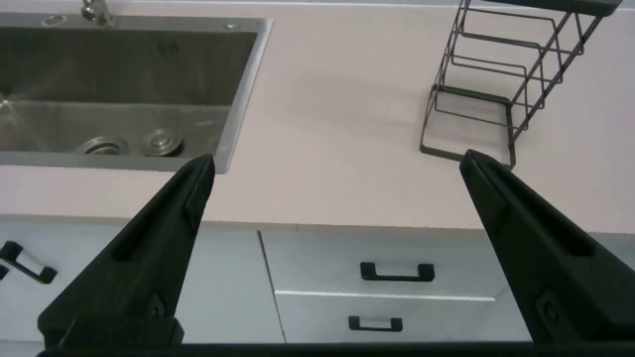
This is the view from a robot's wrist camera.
does the camera sit more than 2.3 inches from the point at (185,178)
(yes/no) Yes
Estimate how far from the lens the point at (229,181) is. ~14.6 inches
Is the point at (119,341) farther from the camera than the point at (609,181), or is it the other way around? The point at (609,181)
What's the camera depth reading for the point at (469,126)? ~17.4 inches
Which is farther out, the point at (460,215) or the point at (391,293)? The point at (391,293)
